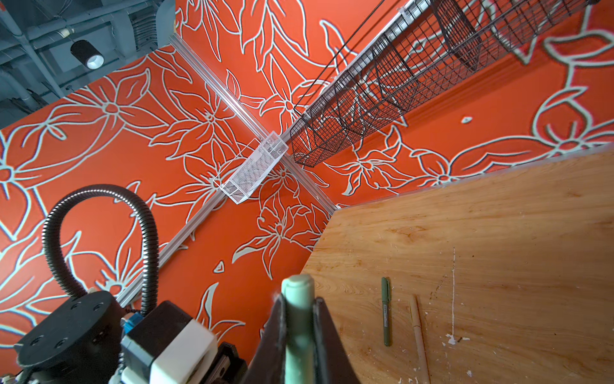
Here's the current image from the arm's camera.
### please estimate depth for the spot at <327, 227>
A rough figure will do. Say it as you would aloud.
Ninety-five centimetres

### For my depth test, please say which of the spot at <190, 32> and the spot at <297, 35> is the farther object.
The spot at <190, 32>

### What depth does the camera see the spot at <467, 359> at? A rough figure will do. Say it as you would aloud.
Thirty-two centimetres

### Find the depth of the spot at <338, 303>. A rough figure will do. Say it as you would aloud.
Fifty-nine centimetres

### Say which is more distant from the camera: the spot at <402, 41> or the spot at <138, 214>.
The spot at <402, 41>

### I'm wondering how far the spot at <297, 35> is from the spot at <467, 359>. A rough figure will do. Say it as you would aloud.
Seventy-one centimetres

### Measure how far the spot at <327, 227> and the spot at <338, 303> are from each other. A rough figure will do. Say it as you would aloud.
Thirty-nine centimetres

